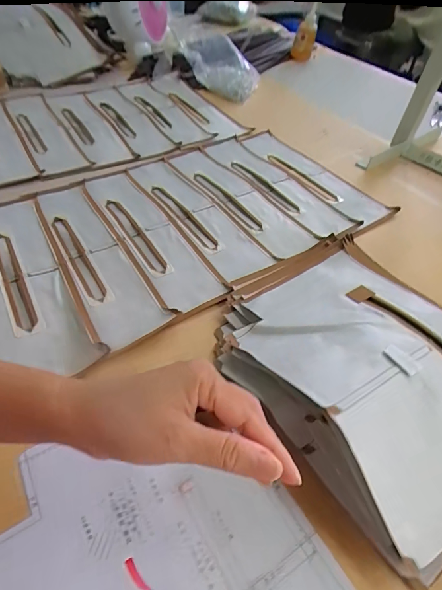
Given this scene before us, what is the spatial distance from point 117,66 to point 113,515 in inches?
37.82

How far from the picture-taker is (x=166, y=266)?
504 millimetres

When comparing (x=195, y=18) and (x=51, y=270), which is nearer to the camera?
(x=51, y=270)

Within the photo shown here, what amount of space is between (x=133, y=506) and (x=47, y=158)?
1.998 ft

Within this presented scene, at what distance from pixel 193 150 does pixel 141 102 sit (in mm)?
179

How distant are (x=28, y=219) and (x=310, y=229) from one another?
423 millimetres

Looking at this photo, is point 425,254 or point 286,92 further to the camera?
point 286,92

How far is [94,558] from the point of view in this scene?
29.1 centimetres

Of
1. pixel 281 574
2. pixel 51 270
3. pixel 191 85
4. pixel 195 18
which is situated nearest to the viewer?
pixel 281 574

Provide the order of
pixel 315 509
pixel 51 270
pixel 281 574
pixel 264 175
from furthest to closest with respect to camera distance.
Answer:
1. pixel 264 175
2. pixel 51 270
3. pixel 315 509
4. pixel 281 574

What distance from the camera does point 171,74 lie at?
912 millimetres

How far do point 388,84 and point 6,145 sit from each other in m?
1.138

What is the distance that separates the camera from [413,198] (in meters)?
0.647

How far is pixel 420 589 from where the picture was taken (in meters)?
0.293

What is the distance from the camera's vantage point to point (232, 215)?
0.591 meters

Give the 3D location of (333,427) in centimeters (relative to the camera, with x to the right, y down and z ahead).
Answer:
(9.7, 11.4, 32.2)

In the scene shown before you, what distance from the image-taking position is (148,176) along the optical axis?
64.9 cm

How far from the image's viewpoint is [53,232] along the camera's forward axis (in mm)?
516

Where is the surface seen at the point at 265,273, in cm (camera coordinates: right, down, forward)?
(6.0, -2.9, 50.0)

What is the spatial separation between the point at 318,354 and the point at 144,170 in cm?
46.4

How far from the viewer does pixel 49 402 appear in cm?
22.0

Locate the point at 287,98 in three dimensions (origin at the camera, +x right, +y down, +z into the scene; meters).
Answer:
(0.178, -0.530, 0.990)

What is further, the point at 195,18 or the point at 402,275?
the point at 195,18
